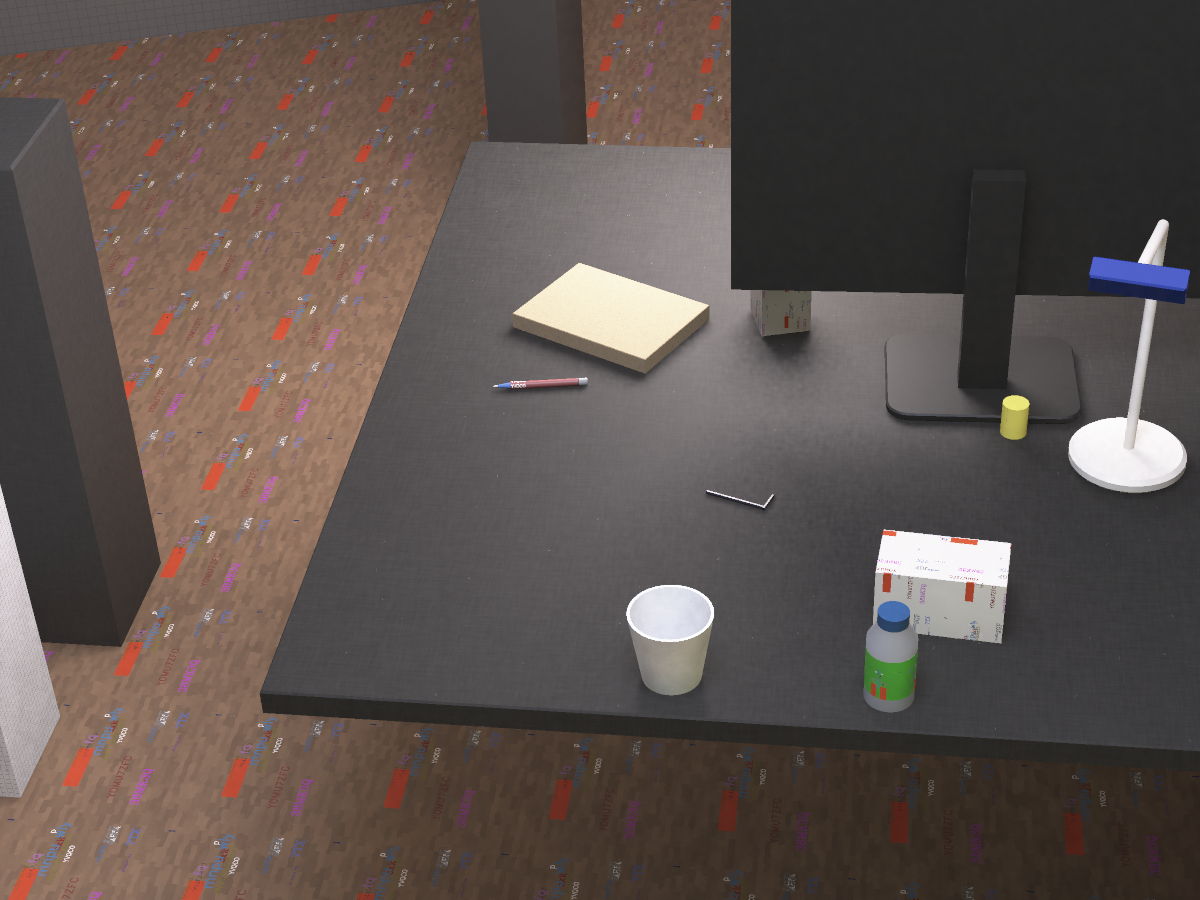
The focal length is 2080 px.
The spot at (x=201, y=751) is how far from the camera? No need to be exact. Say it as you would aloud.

Two hundred ninety-nine centimetres

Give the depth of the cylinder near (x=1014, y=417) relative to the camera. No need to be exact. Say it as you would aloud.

Two hundred thirty-one centimetres

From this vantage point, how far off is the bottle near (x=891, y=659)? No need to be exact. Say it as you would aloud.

One hundred ninety-four centimetres

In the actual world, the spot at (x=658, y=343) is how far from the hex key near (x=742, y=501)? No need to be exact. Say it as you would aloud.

Thirty centimetres

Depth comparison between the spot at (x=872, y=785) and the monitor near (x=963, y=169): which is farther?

The spot at (x=872, y=785)

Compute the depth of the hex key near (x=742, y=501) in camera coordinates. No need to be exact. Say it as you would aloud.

Two hundred twenty-four centimetres

